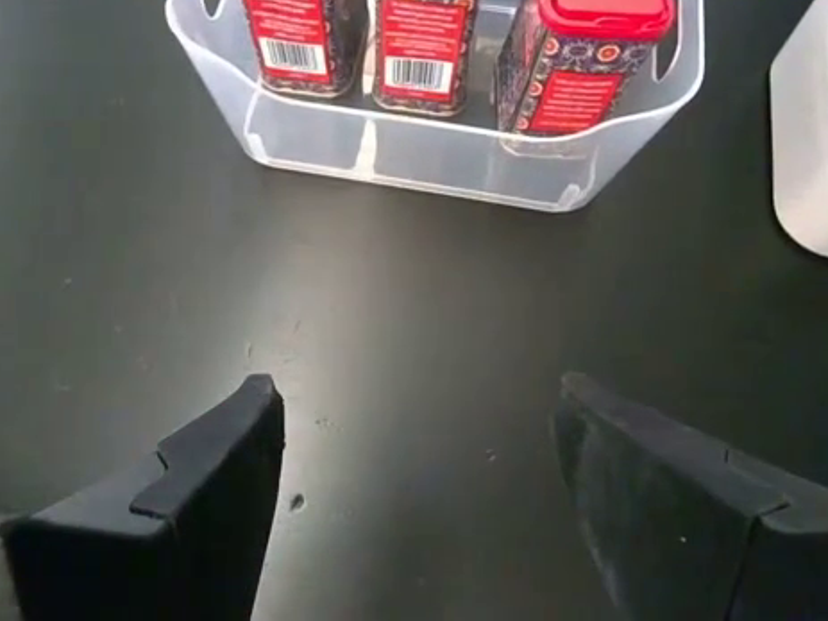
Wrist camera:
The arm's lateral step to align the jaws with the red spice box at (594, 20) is 7.2 cm to the right.
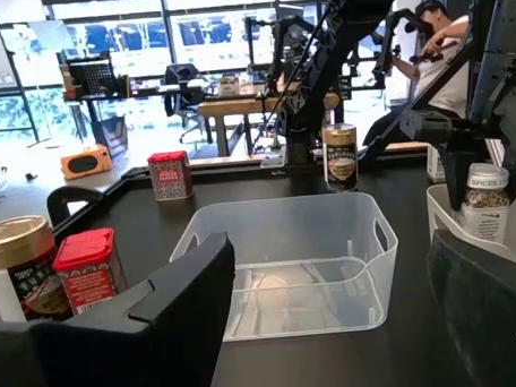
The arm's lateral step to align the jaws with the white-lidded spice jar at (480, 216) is 16.9 cm to the right.
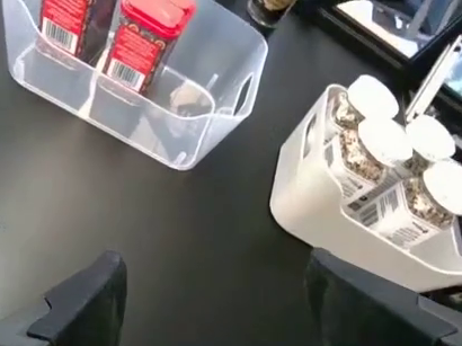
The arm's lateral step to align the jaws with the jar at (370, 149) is 13.2 cm to the right.
